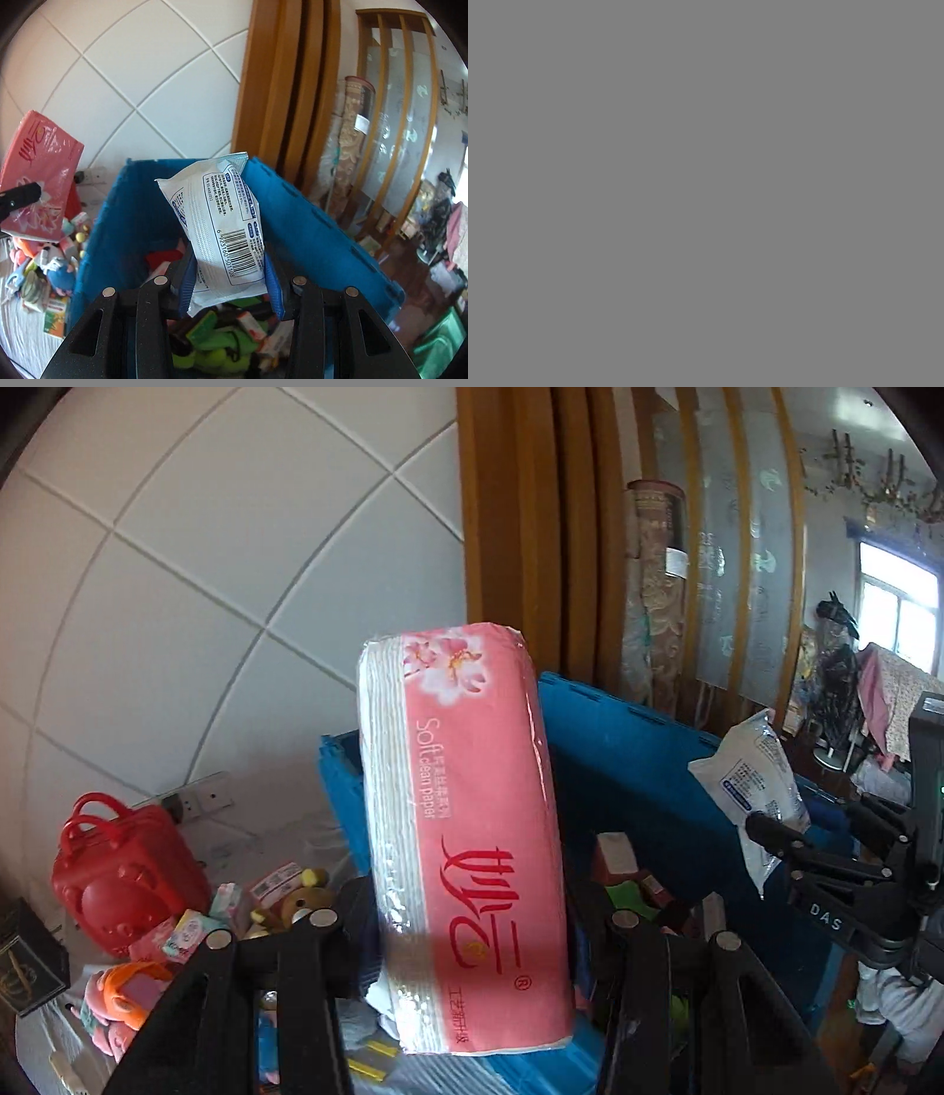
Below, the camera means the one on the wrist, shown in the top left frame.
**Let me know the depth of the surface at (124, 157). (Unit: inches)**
About 27 in from the camera.

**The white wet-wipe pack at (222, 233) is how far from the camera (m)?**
Approximately 0.10 m.

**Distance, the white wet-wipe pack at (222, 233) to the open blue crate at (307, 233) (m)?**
It's about 0.30 m.

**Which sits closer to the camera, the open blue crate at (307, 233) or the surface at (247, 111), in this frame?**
The nearer one is the open blue crate at (307, 233).

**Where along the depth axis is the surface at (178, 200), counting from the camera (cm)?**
Close to 12 cm.

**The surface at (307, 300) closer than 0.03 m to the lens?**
No.

